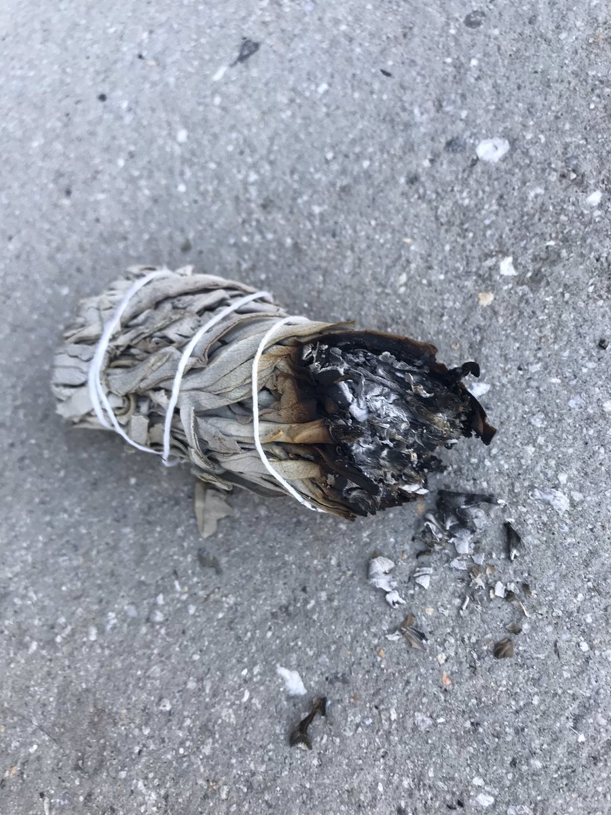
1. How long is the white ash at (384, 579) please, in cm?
1.2 cm
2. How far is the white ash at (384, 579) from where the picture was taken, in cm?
16.6 cm
